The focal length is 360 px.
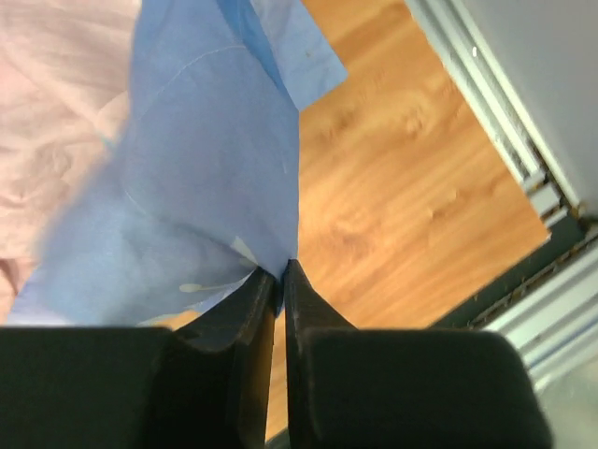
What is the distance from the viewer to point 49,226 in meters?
0.309

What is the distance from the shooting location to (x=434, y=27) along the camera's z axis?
329 millimetres

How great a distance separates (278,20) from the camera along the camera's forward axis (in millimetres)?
301

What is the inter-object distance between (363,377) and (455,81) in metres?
0.349

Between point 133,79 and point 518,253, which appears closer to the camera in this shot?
point 133,79

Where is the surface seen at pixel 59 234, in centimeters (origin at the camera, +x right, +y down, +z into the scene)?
(-20.1, 1.1, 30.6)

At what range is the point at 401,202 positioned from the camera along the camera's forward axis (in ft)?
1.086

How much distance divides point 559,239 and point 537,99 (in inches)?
5.51

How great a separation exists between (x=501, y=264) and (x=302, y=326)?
327 mm

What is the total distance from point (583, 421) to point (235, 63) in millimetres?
478

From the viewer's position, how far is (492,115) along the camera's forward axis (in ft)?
1.130

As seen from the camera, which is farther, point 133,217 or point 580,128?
point 580,128

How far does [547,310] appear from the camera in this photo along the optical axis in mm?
353

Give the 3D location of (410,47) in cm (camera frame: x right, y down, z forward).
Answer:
(10.0, -15.2, 31.5)

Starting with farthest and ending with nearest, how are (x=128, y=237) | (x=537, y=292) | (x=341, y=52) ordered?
(x=537, y=292), (x=341, y=52), (x=128, y=237)

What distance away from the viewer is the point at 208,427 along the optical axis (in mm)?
53

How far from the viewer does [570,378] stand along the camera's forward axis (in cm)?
36.3

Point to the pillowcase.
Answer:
(206, 179)
